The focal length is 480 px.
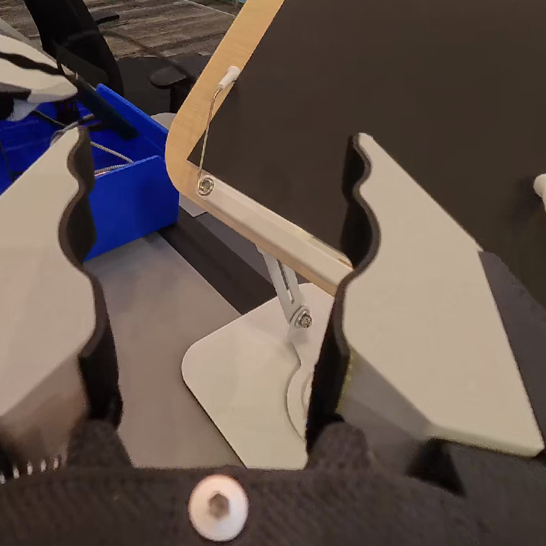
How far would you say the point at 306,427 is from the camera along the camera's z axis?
36.8 cm

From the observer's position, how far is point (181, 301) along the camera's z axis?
454mm

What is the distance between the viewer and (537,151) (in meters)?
0.224

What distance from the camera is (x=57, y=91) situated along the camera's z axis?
389mm

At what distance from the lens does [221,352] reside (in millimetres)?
413

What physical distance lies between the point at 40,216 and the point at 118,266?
406mm

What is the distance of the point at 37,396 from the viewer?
2.56 inches

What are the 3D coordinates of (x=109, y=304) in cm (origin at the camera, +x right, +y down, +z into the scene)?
(-15.6, 2.5, 44.2)

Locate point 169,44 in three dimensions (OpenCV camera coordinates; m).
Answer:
(-0.764, -1.647, 3.122)

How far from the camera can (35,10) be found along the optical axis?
1175mm

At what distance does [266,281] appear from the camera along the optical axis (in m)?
0.481

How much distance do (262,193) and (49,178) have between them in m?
0.186

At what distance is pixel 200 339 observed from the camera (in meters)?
0.421

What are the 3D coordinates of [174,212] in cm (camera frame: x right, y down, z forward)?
(-11.4, -7.1, 51.6)
